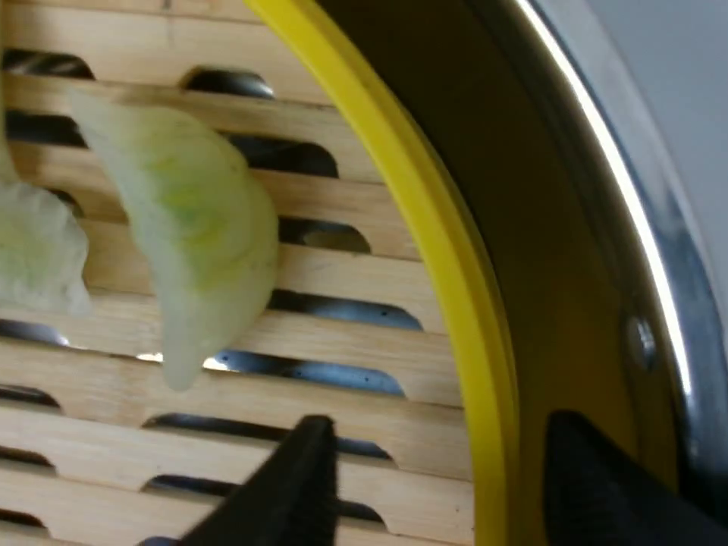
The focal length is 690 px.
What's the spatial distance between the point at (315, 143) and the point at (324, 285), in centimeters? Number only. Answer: 3.2
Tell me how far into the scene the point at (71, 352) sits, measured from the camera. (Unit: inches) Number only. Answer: 6.8
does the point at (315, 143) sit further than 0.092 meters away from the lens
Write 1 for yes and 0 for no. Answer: 1
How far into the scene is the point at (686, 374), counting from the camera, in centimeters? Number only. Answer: 9.4
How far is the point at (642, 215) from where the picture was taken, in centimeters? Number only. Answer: 9.3
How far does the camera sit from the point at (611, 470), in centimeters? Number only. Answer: 9.0
